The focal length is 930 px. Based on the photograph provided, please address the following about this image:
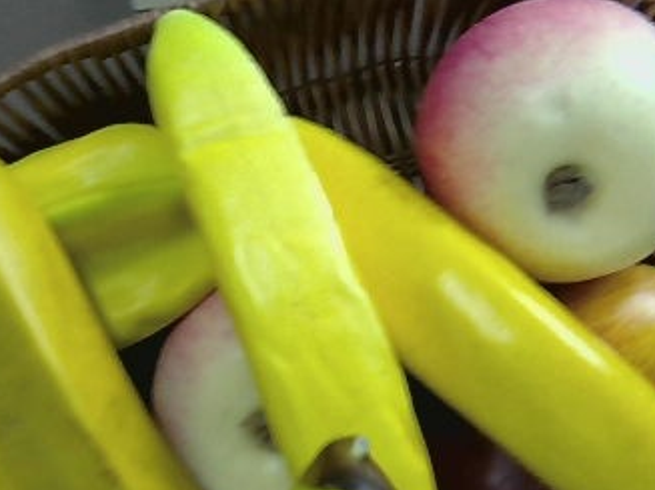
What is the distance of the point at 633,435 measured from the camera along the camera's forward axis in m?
0.24

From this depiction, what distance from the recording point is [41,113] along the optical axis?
0.960 ft

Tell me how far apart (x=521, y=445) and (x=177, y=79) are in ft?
0.44

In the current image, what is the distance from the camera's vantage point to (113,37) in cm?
28.0

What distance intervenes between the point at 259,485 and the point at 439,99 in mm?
120

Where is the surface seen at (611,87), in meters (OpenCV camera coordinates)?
(0.072, -0.040, 0.245)

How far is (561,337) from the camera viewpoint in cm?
24.0

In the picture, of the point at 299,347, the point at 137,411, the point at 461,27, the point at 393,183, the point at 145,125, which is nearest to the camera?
the point at 299,347

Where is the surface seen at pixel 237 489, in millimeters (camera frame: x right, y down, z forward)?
(-26, 69, 260)

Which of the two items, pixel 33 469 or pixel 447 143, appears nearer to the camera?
pixel 33 469

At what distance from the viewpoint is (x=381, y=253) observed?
24.9cm

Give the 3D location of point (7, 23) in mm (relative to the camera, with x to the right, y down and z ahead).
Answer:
(-116, -81, 326)

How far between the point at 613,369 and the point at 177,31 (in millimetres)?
148

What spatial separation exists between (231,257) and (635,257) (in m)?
0.11

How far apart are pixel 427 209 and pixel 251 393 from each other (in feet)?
0.23

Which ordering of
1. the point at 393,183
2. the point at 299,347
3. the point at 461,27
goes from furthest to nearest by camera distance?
the point at 461,27 → the point at 393,183 → the point at 299,347

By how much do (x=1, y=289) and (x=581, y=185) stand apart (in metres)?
0.15

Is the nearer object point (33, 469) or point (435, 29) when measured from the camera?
point (33, 469)

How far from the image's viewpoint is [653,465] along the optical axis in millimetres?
247

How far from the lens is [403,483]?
0.731 ft

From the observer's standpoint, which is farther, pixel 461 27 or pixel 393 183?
pixel 461 27

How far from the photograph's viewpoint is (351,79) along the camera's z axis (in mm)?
318

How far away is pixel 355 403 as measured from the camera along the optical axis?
0.721 feet
